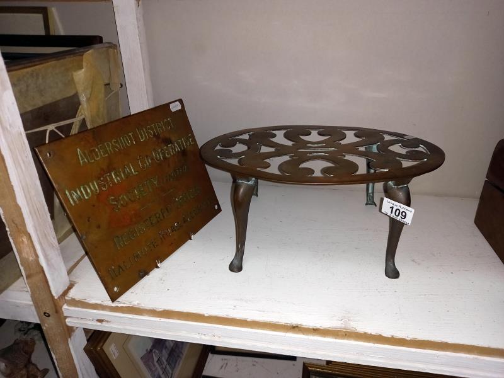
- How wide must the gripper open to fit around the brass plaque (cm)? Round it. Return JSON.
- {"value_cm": 29}
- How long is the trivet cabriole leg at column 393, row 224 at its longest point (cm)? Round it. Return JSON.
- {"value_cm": 14}
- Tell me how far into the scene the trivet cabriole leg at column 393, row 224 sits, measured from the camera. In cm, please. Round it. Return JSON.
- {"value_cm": 69}
